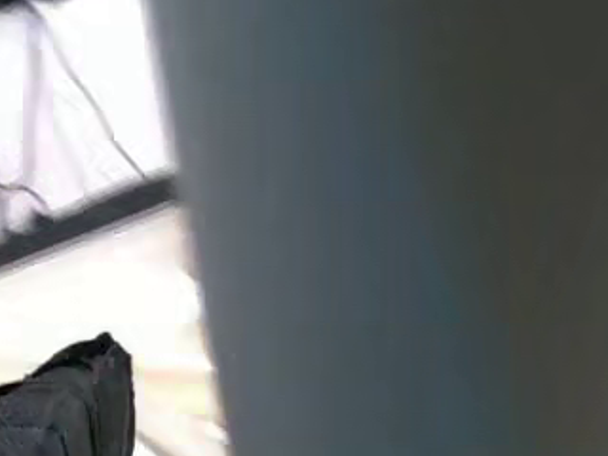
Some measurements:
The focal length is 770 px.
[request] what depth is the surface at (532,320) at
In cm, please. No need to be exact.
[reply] Depth: 5 cm.
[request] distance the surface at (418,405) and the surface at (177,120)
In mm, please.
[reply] 29 mm or so.
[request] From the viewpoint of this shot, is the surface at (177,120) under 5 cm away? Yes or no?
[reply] no
